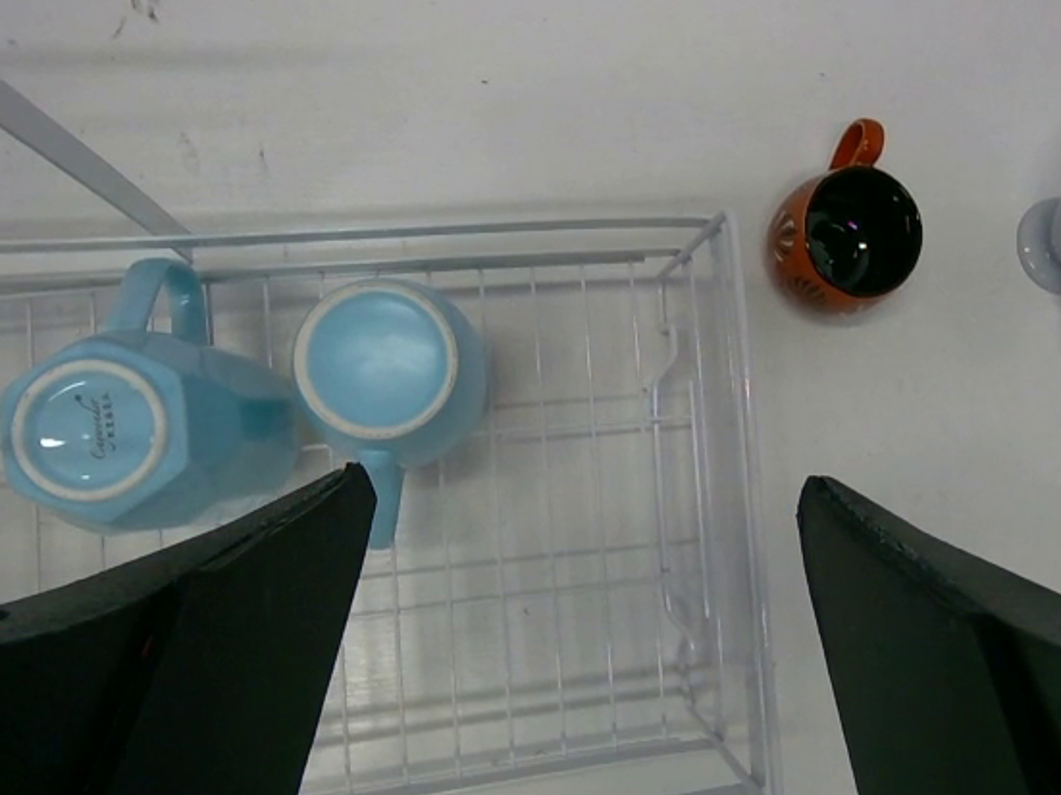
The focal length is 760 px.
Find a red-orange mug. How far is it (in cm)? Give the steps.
Location: (844, 235)
Endpoints: (795, 297), (896, 181)
Size in pixels = √((896 − 795)² + (297 − 181)²) = 154 px
True size ≈ 8.5 cm
Distance = focal length × true size ÷ size in pixels = 760 × 8.5 ÷ 154 = 41.9 cm
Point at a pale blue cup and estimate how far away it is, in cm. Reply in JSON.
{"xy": [388, 364], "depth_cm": 27.3}
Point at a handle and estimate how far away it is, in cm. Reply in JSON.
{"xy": [156, 274], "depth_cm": 30.5}
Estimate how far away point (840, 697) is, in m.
0.124
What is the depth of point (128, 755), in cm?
7.7
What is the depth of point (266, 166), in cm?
41.4
